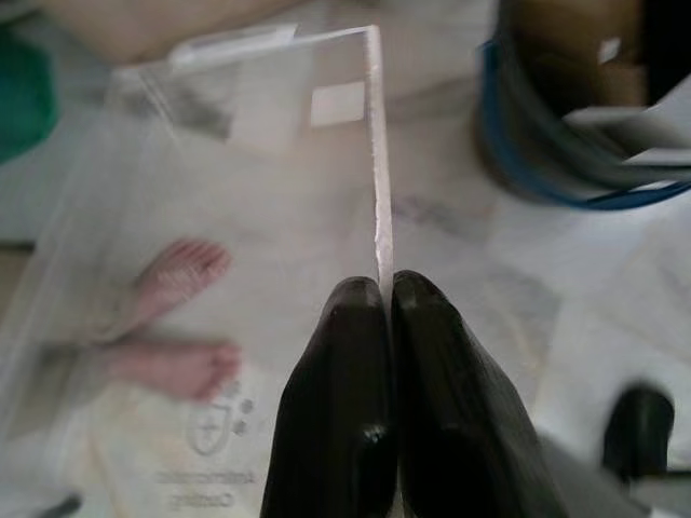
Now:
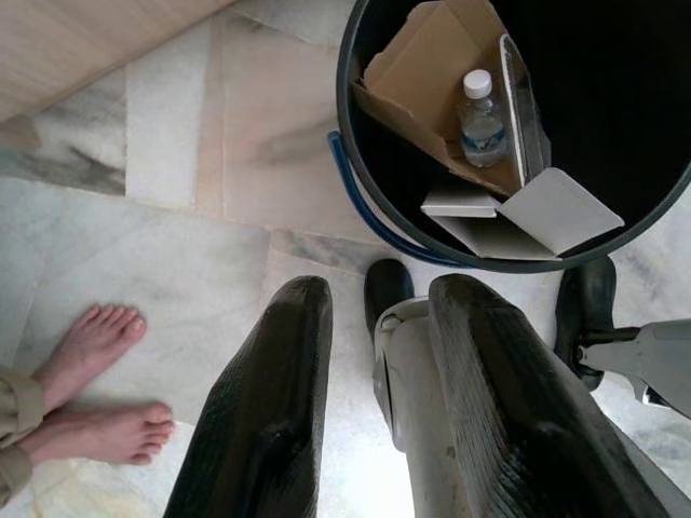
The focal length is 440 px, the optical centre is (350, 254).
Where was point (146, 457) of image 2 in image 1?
[208, 392]
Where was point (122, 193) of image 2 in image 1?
[227, 137]
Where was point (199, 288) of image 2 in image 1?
[287, 234]
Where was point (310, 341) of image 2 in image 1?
on the gripper
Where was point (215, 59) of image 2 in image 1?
[335, 26]
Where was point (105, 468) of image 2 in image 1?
[164, 403]
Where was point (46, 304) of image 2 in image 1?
[136, 233]
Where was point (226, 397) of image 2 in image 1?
on the gripper
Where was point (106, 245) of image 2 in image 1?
[204, 183]
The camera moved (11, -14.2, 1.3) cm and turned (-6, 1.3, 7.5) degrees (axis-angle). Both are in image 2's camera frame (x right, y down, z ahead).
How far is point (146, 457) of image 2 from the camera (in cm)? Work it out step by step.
Same point in image 1: (208, 392)
Lens distortion: small
Corrected for the turn = (208, 392) rotated by (6, -1.3, -7.5) degrees = (217, 361)
Shift in y = 361 - 457 = -96 px
Pixels from centre = 361 - 254 = 107 px
Depth = (focal length * move down - pixels from centre * move ahead) / shift = (440 * (-14.2) - 107 * 1.3) / (-96) = (-6248 - 139.1) / (-96) = -6387.1 / (-96) = 66.5 cm
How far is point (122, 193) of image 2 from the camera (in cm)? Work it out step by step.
Same point in image 1: (227, 137)
Lens distortion: small
Corrected for the turn = (227, 137) rotated by (6, -1.3, -7.5) degrees = (194, 104)
Shift in y = 104 - 193 = -89 px
Pixels from centre = 104 - 254 = -150 px
Depth = (focal length * move down - pixels from centre * move ahead) / shift = (440 * (-14.2) - (-150) * 1.3) / (-89) = (-6248 - (-195)) / (-89) = -6053 / (-89) = 68.0 cm
